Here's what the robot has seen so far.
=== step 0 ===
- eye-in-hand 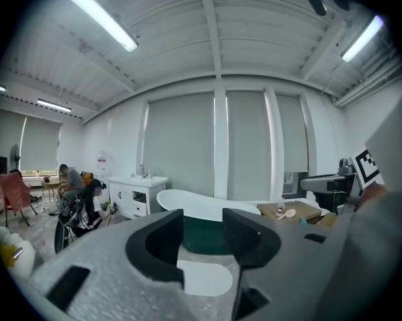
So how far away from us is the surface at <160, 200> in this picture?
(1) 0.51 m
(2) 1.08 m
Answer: 2
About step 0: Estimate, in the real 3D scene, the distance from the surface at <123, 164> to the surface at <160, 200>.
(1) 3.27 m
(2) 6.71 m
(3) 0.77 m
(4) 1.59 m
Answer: 4
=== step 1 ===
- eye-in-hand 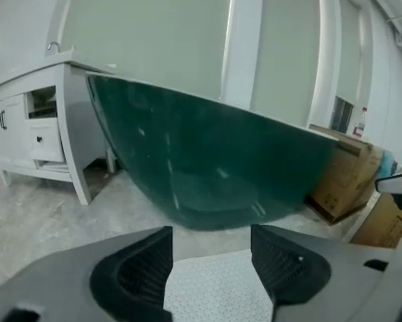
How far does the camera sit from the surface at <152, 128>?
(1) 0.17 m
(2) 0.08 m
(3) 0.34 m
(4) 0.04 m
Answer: 3
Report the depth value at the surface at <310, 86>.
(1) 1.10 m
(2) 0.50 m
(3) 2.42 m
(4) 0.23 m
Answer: 1
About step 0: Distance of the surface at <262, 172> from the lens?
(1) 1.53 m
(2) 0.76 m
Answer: 1
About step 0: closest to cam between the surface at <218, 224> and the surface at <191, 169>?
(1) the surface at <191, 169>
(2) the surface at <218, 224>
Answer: 2
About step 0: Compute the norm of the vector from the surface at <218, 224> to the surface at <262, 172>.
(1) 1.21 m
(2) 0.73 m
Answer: 1
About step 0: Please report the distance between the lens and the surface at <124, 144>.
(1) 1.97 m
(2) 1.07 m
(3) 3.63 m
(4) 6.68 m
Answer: 1
